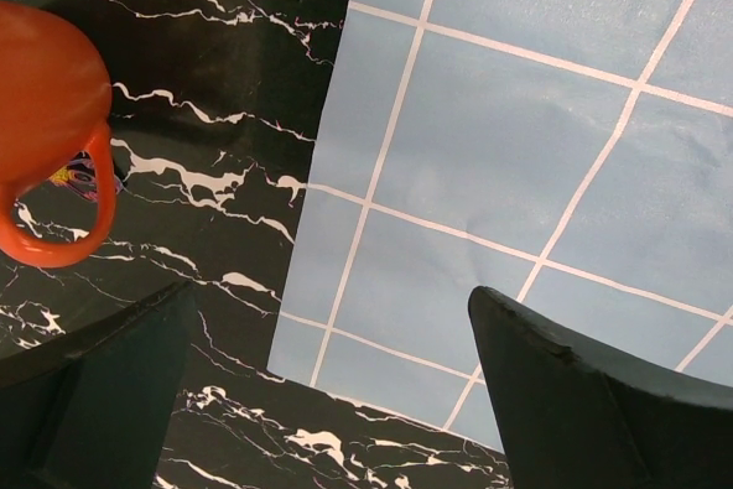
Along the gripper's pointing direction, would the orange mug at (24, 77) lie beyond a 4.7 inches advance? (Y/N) N
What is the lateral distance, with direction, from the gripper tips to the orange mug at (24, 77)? 0.116 meters to the left
